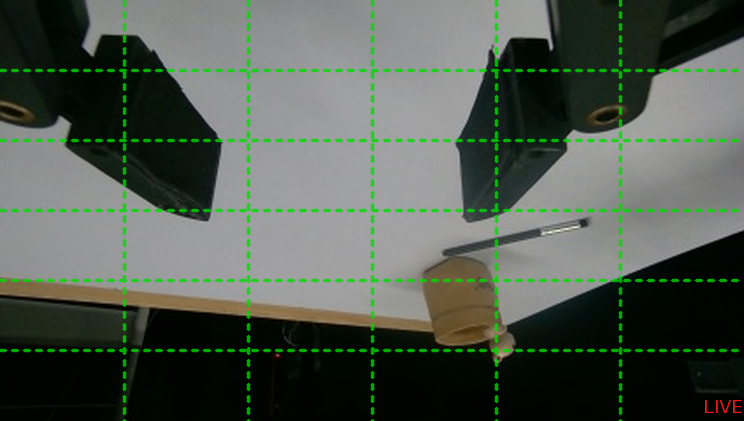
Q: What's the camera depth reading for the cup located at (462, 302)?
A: Around 38.8 cm.
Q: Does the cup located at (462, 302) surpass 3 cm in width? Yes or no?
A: Yes.
